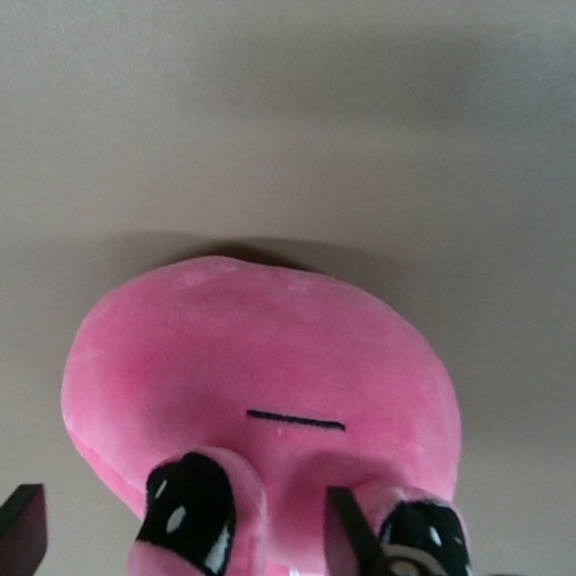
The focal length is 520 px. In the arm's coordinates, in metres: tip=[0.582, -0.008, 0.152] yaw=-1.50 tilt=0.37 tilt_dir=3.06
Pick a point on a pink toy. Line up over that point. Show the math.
Pink toy: at (232, 386)
Where the gripper would land: (184, 519)
Error right in the image ≈ 0.015 m
Error up in the image ≈ 0.024 m
Image right, in the arm's axes = (cos(yaw), sin(yaw)) = (cos(-1.50), sin(-1.50)) = (0.071, -0.997)
Image up, in the arm's axes = (-sin(yaw), cos(yaw)) = (0.997, 0.071)
Move = error right * image right + error up * image up = 0.015 * (0.071, -0.997) + 0.024 * (0.997, 0.071) = (0.025, -0.013) m
Target = tip + move = (0.582, -0.008) + (0.025, -0.013) = (0.607, -0.021) m
Length of the move = sqrt(0.025^2 + (-0.013)^2) = 0.028 m
Already lined up (within 0.02 m)? 0.028 >= 0.02, so no
